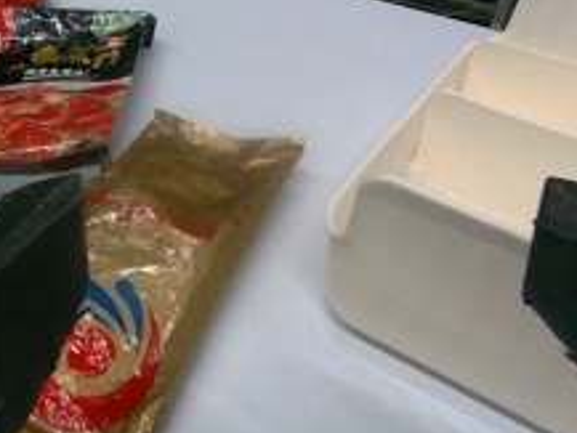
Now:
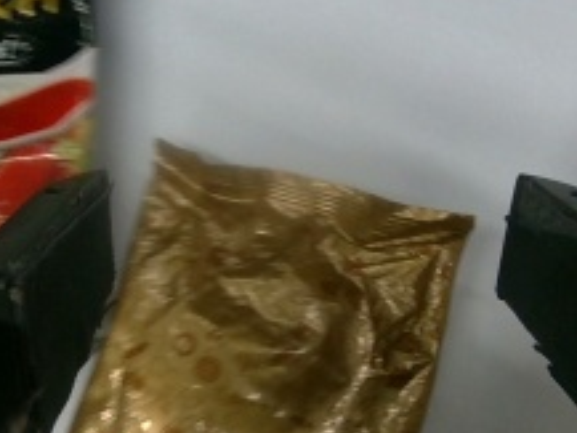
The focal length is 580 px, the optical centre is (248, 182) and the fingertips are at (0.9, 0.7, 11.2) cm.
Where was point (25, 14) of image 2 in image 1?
[98, 63]
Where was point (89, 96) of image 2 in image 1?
[125, 90]
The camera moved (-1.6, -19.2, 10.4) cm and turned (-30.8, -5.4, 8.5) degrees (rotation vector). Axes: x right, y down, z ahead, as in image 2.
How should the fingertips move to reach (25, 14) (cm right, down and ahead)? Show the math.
In image 1: (98, 63)
Lens distortion: small
With the camera's turn undone = (98, 63) rotated by (30.8, 5.4, -8.5) degrees = (72, -306)
Parallax in y = -306 - 14 = -320 px
Pixels from centre = -306 - 182 = -488 px
Depth = (focal length · move down - pixels from centre · move ahead) / parallax = (580 · (-19.2) - (-488) · 10.4) / (-320) = (-11136 - (-5075.2)) / (-320) = -6060.8 / (-320) = 18.9 cm
Right of the camera = (x - centre x) · depth / focal length = (25 - 248) · 18.9 / 580 = -7.3 cm
Down from the camera = (y - centre y) · depth / focal length = (14 - 182) · 18.9 / 580 = -5.5 cm
From the fingertips = (right, down, depth) - fingertips = (-7.3, -5.5, 18.9) - (0.9, 0.7, 11.2) = (-8.2, -6.2, 7.7) cm
Between the fingers? no
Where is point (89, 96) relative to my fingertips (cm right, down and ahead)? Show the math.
In image 1: (125, 90)
Lens distortion: small
With the camera's turn undone = (125, 90) rotated by (30.8, 5.4, -8.5) degrees = (115, -271)
Parallax in y = -271 - 96 = -367 px
Pixels from centre = -271 - 182 = -453 px
Depth = (focal length · move down - pixels from centre · move ahead) / parallax = (580 · (-19.2) - (-453) · 10.4) / (-367) = (-11136 - (-4711.2)) / (-367) = -6424.8 / (-367) = 17.5 cm
Right of the camera = (x - centre x) · depth / focal length = (89 - 248) · 17.5 / 580 = -4.8 cm
Down from the camera = (y - centre y) · depth / focal length = (96 - 182) · 17.5 / 580 = -2.6 cm
From the fingertips = (right, down, depth) - fingertips = (-4.8, -2.6, 17.5) - (0.9, 0.7, 11.2) = (-5.7, -3.3, 6.3) cm
Between the fingers? no
